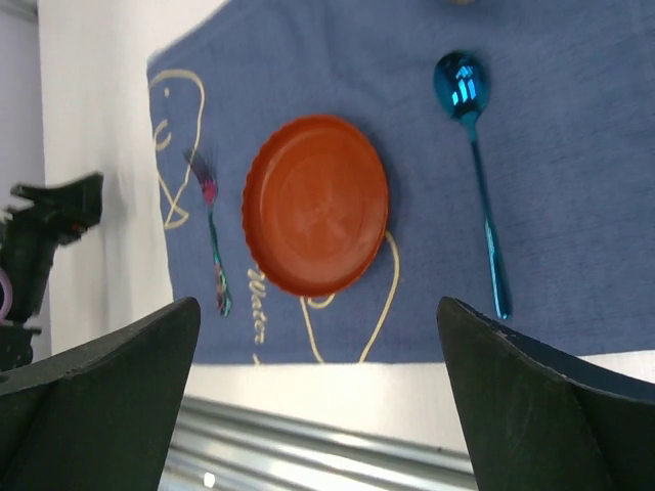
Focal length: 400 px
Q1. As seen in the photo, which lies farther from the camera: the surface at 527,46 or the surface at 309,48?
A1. The surface at 309,48.

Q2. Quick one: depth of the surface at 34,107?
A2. 78.6cm.

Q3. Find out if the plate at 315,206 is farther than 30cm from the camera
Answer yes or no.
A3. Yes.

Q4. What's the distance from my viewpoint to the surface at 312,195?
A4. 40.5cm.

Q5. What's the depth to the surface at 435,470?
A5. 33.9cm.

